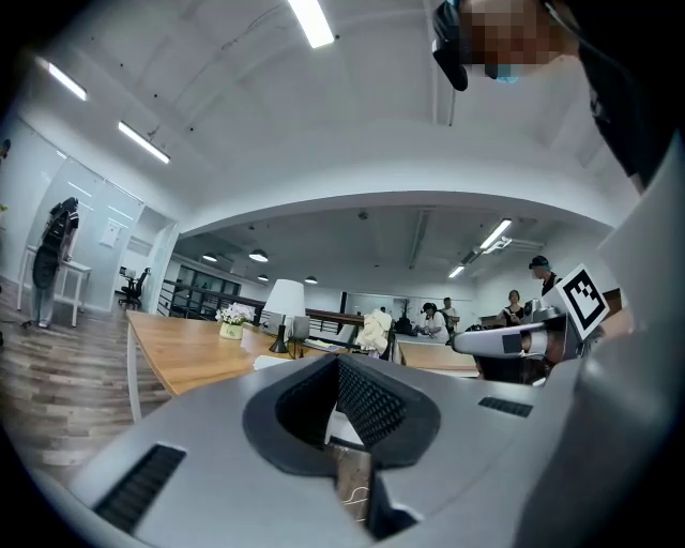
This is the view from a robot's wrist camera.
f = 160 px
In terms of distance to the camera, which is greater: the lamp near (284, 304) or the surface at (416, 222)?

The surface at (416, 222)

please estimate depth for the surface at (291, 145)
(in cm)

Approximately 220 centimeters

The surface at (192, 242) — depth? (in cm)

Approximately 436 centimeters

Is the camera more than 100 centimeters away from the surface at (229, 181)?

Yes

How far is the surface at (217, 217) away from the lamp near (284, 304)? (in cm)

Approximately 276 centimeters

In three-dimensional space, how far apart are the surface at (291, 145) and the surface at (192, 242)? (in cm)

Approximately 495 centimeters

